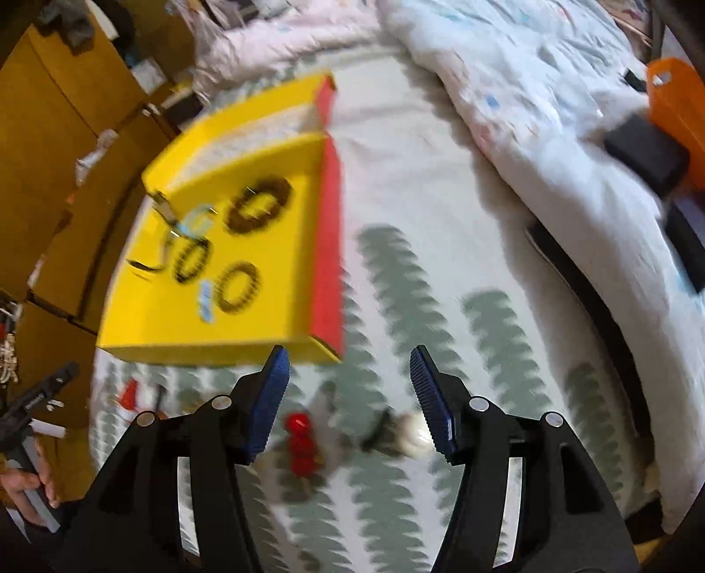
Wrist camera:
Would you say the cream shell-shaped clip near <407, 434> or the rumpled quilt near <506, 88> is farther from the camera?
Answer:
The rumpled quilt.
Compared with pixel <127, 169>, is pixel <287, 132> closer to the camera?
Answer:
Yes.
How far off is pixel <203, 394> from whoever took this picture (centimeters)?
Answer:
~24.4 centimeters.
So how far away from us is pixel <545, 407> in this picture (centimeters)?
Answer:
~16.0 centimeters.
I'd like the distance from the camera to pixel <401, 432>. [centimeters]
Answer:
~15.9 centimeters.
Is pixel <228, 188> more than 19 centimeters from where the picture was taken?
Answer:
Yes.
